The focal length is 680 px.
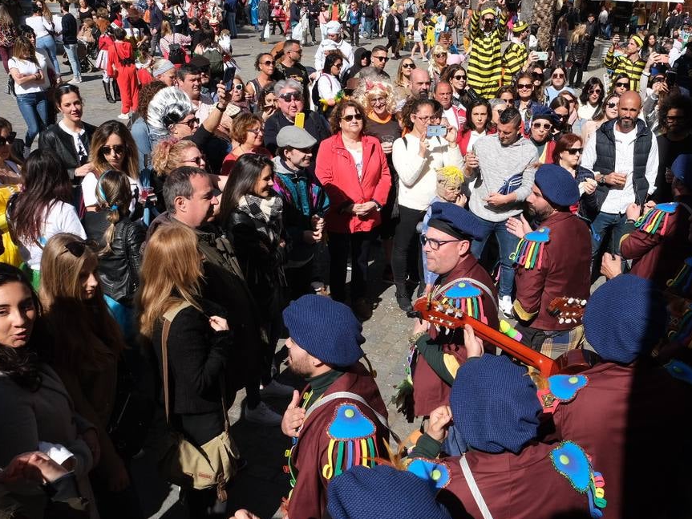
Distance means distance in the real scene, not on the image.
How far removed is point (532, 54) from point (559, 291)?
33.3ft

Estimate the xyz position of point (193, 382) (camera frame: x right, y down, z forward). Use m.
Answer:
(-0.68, 0.55, 3.13)

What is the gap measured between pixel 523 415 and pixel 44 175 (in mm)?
3443

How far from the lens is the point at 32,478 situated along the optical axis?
2297mm

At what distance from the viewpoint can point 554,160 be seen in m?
6.33

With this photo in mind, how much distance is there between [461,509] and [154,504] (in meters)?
2.50

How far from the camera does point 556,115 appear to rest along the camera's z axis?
7201 mm

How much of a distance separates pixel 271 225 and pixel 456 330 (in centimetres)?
198

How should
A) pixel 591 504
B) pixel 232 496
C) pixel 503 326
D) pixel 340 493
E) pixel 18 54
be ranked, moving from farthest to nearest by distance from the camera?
pixel 18 54, pixel 232 496, pixel 503 326, pixel 591 504, pixel 340 493

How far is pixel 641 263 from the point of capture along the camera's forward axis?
14.8 ft

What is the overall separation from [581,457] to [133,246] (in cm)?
299

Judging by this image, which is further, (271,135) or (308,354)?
(271,135)

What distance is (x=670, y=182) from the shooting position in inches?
227

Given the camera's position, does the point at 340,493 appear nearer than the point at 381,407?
Yes

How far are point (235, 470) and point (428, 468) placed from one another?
1.48 metres

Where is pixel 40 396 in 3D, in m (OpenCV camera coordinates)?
(-1.13, 0.51, 2.63)

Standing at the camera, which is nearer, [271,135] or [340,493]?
[340,493]

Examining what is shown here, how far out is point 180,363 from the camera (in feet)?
10.3

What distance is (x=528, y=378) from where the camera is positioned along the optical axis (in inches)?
90.6

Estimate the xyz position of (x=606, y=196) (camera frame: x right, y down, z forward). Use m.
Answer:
(2.42, -0.58, 6.18)

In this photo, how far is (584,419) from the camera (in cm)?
246

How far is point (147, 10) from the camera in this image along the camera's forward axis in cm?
2252

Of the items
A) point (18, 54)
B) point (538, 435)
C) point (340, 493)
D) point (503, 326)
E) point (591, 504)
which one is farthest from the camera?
point (18, 54)
